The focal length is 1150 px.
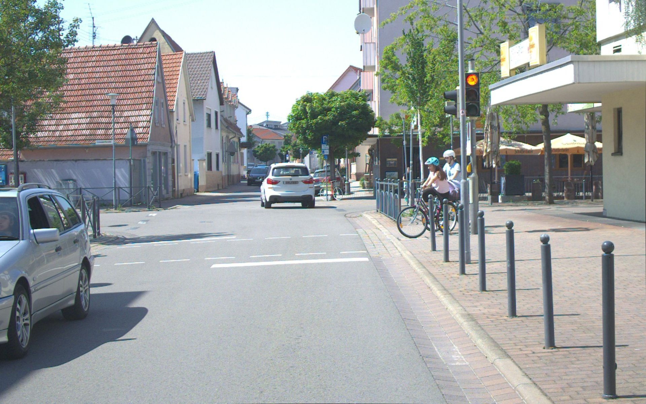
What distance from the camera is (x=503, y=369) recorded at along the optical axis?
8.70m

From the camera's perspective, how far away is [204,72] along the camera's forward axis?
244 ft

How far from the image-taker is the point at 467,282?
1399cm

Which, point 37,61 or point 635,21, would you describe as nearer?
point 635,21

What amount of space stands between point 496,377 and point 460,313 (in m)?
3.12

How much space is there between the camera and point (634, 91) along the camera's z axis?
2397 cm

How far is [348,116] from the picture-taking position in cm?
5224

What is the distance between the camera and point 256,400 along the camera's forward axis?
7.65 meters

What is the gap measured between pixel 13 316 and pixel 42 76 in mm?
17140

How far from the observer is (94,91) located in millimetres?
55227

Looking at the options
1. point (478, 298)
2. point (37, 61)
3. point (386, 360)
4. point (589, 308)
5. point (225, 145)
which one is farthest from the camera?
point (225, 145)

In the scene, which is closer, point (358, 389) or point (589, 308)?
point (358, 389)

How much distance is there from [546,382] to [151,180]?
4429 centimetres

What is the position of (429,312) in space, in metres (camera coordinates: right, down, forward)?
(1.13, 1.19, 12.04)

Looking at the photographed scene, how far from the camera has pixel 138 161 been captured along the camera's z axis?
48570mm

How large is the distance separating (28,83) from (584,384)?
20.1 meters

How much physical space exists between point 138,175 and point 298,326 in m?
38.4

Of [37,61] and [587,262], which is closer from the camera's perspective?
[587,262]

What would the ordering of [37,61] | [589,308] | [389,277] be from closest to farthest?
[589,308], [389,277], [37,61]

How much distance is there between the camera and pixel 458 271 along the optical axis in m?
15.2

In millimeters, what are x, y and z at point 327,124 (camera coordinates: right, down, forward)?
(290, -3298, 52134)

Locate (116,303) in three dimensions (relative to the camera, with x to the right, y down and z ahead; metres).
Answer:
(-2.39, 1.23, 13.50)

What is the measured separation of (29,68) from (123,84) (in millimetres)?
29122
